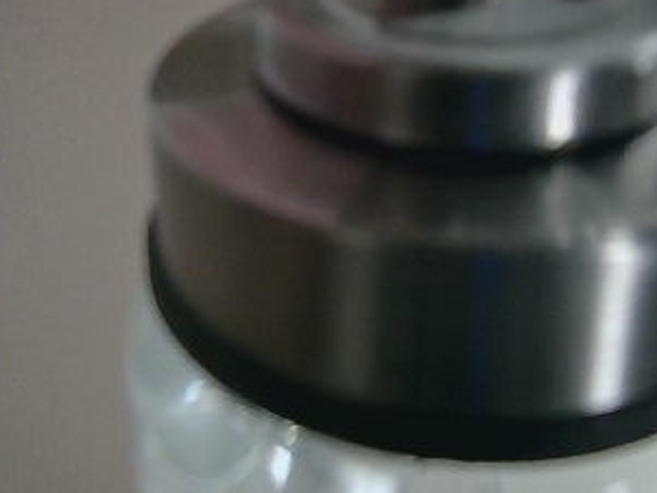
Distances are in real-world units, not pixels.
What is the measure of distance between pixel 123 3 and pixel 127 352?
0.474ft

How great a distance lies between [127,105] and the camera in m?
0.368

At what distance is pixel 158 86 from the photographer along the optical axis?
1.082ft

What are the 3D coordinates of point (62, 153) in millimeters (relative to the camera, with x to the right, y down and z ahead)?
(-88, -31, 332)

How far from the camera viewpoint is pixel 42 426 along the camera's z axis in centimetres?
36.2

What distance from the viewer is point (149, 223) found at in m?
0.353

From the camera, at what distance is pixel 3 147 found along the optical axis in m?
0.298

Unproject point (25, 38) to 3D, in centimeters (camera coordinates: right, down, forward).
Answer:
(-9.0, -6.2, 29.6)

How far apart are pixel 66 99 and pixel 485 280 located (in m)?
0.161

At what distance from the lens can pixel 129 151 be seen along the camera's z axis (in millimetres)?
376

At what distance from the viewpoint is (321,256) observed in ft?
0.782

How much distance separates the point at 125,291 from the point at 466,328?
0.197m

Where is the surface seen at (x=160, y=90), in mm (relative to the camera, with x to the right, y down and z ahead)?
(-55, -51, 327)

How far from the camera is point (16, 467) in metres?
0.350

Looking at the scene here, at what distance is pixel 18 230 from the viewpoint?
31.6 cm
